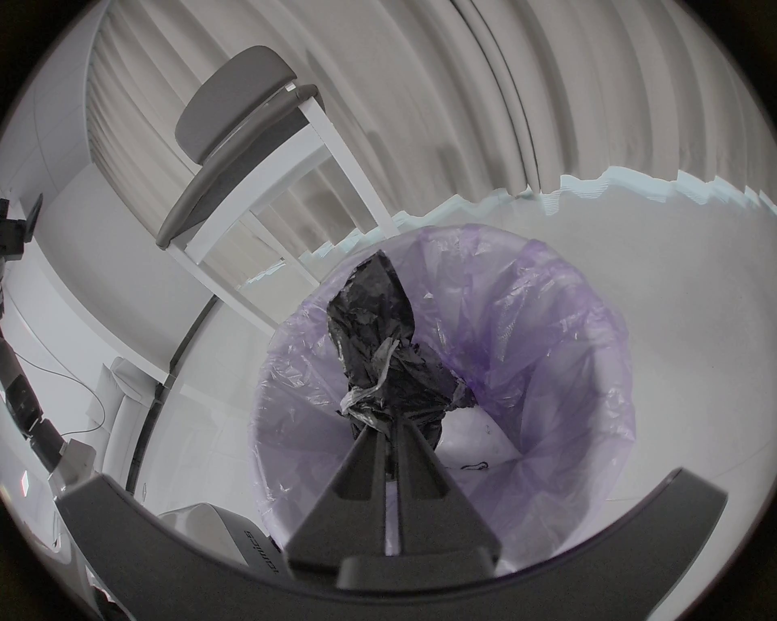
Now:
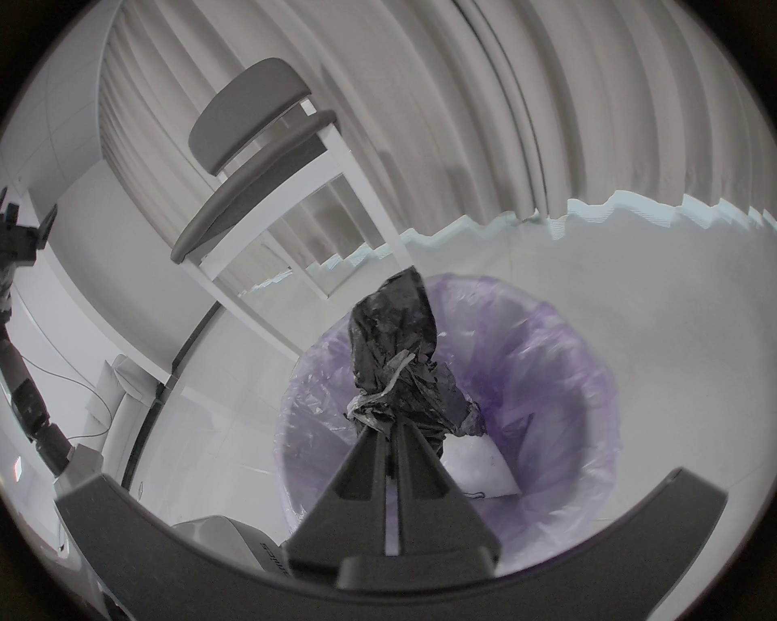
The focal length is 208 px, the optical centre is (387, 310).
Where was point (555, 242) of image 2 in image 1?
[549, 217]
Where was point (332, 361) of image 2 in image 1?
[313, 329]
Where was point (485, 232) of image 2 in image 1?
[478, 210]
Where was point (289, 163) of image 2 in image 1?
[271, 140]
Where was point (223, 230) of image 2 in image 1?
[207, 212]
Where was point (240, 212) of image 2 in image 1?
[224, 193]
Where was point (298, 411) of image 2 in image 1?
[277, 383]
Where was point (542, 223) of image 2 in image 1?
[534, 199]
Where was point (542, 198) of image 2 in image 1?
[534, 173]
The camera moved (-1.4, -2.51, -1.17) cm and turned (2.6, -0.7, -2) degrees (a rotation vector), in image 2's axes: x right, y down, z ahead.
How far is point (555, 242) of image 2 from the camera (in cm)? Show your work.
Match in image 1: (549, 217)
Lens distortion: too large to triangulate
Depth by eye: about 42.6 cm
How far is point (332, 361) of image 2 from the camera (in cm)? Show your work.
Match in image 1: (313, 329)
Lens distortion: small
With the camera's turn undone = (313, 329) rotated by (-2.6, 0.7, 2) degrees = (315, 336)
Shift in y = 336 - 361 = -25 px
Pixels from centre = 336 - 310 = 26 px
Depth = (focal length * move down - pixels from centre * move ahead) / shift = (208 * (-2.51) - 26 * (-1.17)) / (-25) = (-522.08 - (-30.42)) / (-25) = -491.66 / (-25) = 19.7 cm
